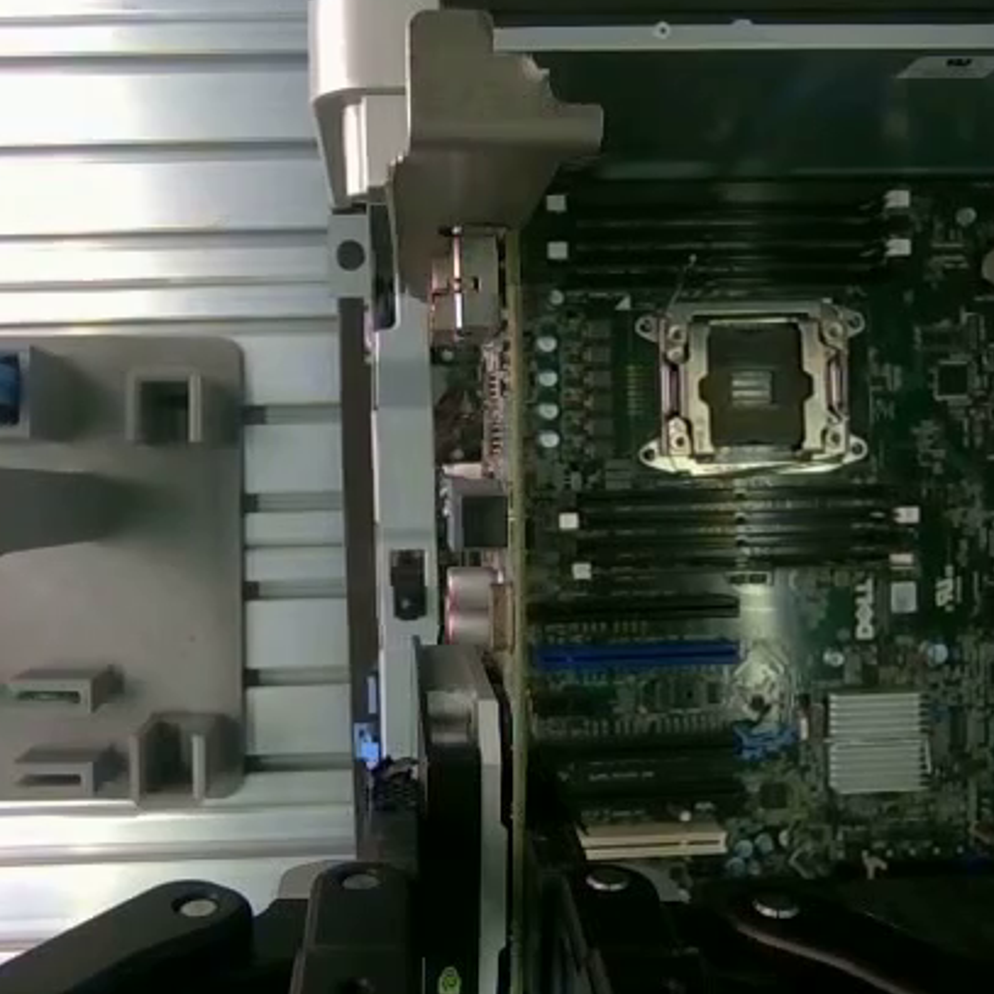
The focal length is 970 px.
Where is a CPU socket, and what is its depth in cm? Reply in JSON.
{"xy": [753, 374], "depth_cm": 42.1}
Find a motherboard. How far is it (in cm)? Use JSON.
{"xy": [780, 457], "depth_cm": 42.3}
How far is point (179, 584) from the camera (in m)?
0.43
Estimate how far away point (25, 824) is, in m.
0.44
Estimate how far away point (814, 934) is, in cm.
9.6
